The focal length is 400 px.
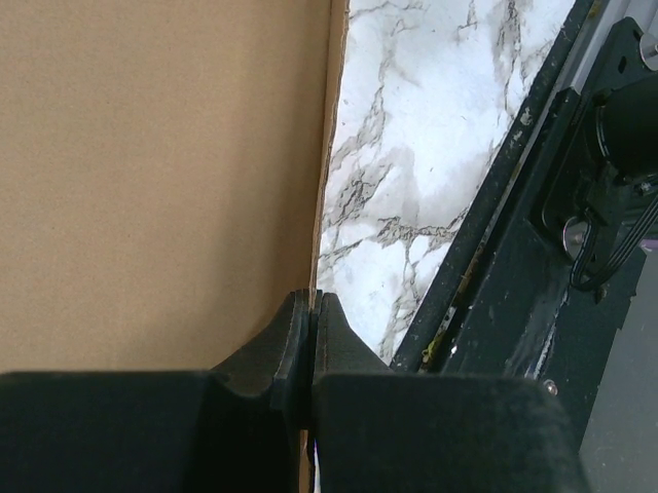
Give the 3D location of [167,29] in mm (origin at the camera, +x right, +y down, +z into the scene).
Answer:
(-67, -90, 161)

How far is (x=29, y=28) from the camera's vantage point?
14.2cm

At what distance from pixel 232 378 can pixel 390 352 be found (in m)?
0.14

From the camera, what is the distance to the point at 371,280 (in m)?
0.20

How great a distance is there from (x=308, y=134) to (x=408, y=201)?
0.207 ft

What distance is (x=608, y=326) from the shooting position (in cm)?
27.4

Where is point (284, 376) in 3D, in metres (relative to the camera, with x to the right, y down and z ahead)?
(-0.009, 0.023, 0.075)

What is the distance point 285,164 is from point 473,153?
0.387 feet

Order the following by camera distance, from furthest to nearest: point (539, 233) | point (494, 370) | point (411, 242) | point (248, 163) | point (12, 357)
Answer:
point (539, 233), point (494, 370), point (411, 242), point (248, 163), point (12, 357)

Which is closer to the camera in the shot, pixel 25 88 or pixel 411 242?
pixel 25 88

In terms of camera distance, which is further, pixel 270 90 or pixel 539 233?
pixel 539 233

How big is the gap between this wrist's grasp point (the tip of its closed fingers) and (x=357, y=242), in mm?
56

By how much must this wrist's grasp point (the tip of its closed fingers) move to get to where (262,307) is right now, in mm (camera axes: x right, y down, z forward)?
(-23, 5, 22)

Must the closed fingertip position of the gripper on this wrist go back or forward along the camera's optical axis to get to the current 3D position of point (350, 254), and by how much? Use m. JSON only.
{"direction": "forward", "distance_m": 0.045}

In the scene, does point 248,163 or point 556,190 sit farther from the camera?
point 556,190

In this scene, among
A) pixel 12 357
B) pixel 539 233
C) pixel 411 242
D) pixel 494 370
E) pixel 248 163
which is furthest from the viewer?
pixel 539 233

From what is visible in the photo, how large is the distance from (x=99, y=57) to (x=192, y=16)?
4.2cm

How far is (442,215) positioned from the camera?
0.22 metres

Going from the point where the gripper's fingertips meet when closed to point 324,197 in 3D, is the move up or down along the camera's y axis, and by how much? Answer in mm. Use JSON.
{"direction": "up", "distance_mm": 44}

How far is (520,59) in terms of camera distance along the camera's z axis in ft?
0.85

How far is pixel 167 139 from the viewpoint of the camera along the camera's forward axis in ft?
0.52

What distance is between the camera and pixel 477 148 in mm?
236

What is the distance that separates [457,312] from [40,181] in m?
0.21

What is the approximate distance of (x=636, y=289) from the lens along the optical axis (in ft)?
0.96

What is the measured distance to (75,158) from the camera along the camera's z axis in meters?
0.14

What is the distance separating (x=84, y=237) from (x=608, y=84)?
0.34m

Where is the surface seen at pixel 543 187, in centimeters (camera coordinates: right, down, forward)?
(13.6, -4.1, 25.7)
